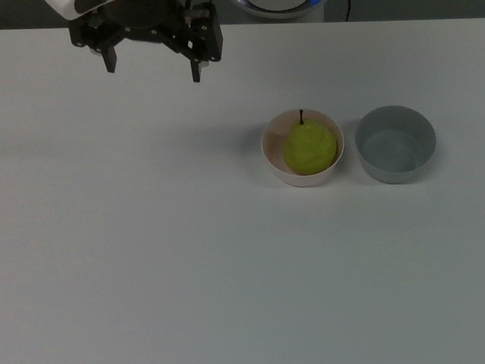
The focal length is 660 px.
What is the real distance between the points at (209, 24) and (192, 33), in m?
0.05
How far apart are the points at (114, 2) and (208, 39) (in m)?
0.10
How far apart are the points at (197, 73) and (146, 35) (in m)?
0.07
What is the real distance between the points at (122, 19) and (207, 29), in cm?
8.3
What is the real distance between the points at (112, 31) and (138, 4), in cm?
8.8
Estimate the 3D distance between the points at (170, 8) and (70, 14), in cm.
10.4
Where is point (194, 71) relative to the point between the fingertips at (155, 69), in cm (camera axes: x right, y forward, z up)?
4.8, -1.9, -0.8
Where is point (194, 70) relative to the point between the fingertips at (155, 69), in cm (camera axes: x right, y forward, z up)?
4.7, -2.1, -0.7
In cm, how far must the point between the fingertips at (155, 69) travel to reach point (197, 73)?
5.2
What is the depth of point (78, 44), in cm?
68.3
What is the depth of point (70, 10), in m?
0.54
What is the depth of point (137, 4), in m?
0.59
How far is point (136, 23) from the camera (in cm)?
61.2
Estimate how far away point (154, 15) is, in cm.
61.0
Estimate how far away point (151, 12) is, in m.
0.60
